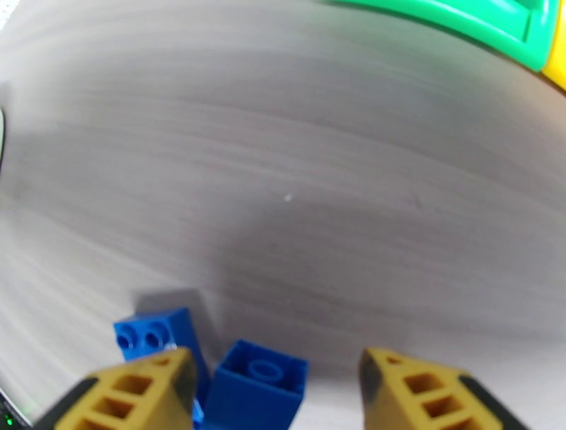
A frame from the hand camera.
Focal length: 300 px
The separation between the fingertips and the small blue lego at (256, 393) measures 0.015 m.
